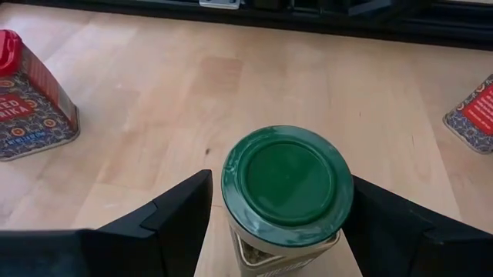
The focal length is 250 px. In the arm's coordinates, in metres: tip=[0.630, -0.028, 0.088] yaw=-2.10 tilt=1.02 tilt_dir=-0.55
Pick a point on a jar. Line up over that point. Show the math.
Jar: at (286, 201)
Going straight down, the gripper lands at: (271, 184)
Gap right in the picture ≈ 0.001 m
Gap up in the picture ≈ -0.019 m
Picture right, in the arm's axes = (cos(yaw), sin(yaw)) = (cos(-2.10), sin(-2.10)) = (-0.505, -0.863)
Picture up, in the arm's axes = (-sin(yaw), cos(yaw)) = (0.863, -0.505)
Move = gap right × picture right + gap up × picture up = 0.001 × (-0.505, -0.863) + (-0.019) × (0.863, -0.505) = (-0.017, 0.009) m
Goal = tip + move = (0.630, -0.028) + (-0.017, 0.009) = (0.613, -0.019) m
Distance to move = √((-0.017)² + 0.009²) = 0.019 m
Lined up before moving (within 0.02 m)? 0.019 < 0.02, so yes
